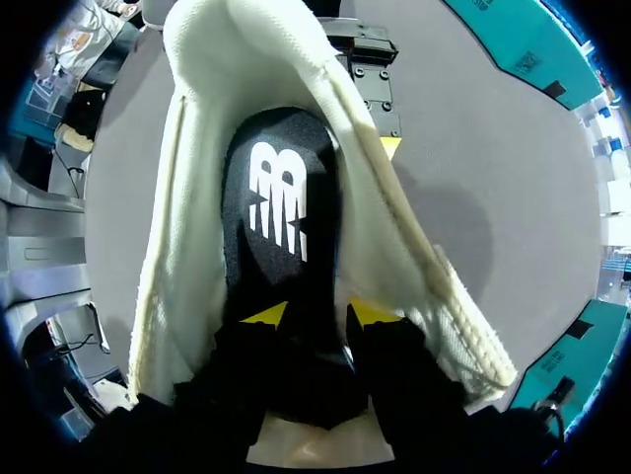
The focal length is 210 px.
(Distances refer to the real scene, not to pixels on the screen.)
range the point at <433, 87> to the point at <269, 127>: 151 mm
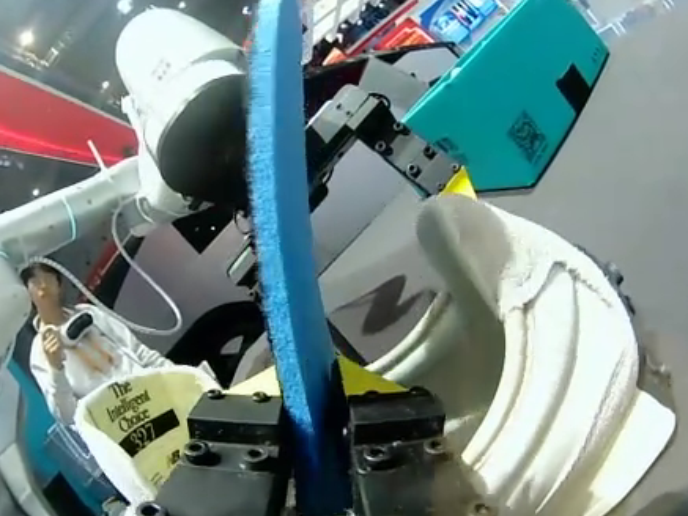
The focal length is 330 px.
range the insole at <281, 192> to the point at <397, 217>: 668 mm
